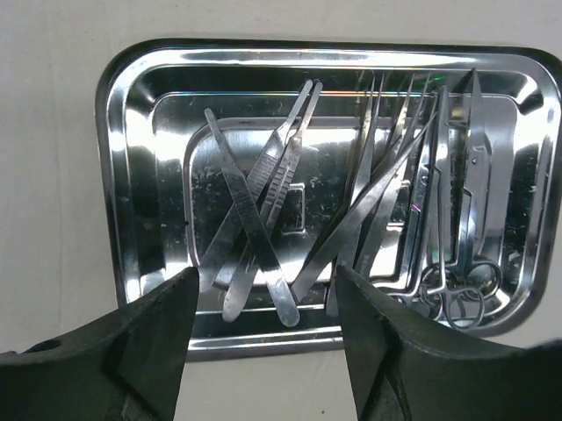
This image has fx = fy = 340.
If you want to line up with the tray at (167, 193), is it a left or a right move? left
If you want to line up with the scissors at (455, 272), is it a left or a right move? right
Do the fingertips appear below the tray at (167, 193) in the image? yes
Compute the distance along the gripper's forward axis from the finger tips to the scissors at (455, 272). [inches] 1.1
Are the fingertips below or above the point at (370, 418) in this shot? above
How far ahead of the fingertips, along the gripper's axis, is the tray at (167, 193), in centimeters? 4.5
